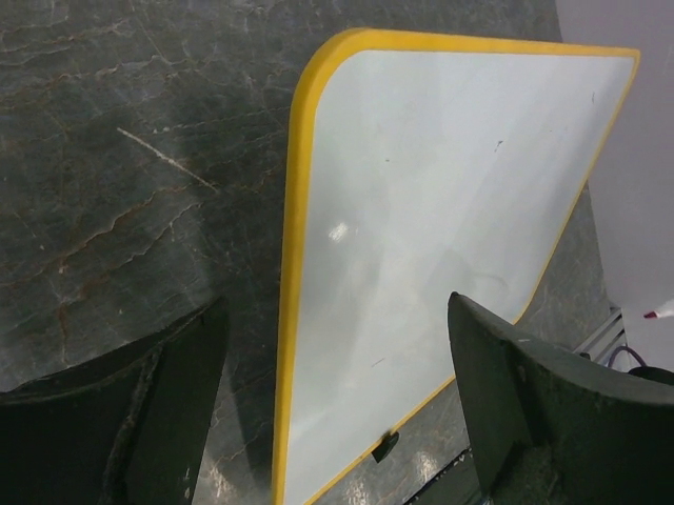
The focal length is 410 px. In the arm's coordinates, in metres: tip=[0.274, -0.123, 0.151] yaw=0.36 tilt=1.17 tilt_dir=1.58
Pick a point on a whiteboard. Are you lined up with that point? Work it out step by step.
Whiteboard: at (445, 149)
Going straight down, the gripper lands at: (307, 309)
Gap right in the picture: about 0.051 m
Gap up in the picture: about 0.070 m
Picture right, in the arm's axes = (cos(yaw), sin(yaw)) = (cos(0.36), sin(0.36)) = (0.936, 0.352)
Picture up, in the arm's axes = (-sin(yaw), cos(yaw)) = (-0.352, 0.936)
Move = gap right * picture right + gap up * picture up = 0.051 * (0.936, 0.352) + 0.070 * (-0.352, 0.936) = (0.023, 0.083) m
Target = tip + move = (0.274, -0.123) + (0.023, 0.083) = (0.297, -0.040) m
Length of the move = sqrt(0.023^2 + 0.083^2) = 0.086 m
Lined up (within 0.02 m)? 0.086 >= 0.02, so no
